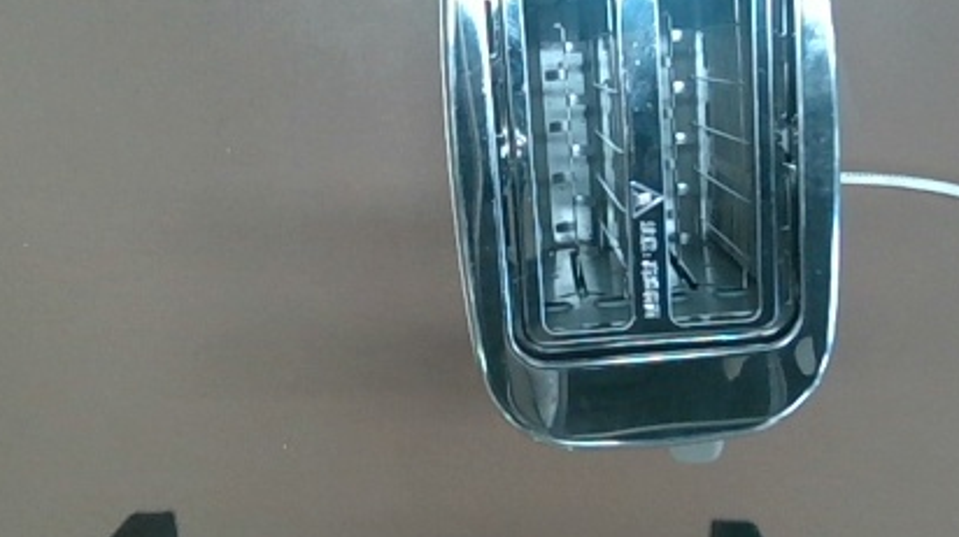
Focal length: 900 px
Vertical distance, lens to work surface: 538 mm.
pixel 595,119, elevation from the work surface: 142 mm.
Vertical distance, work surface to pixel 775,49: 177 mm.
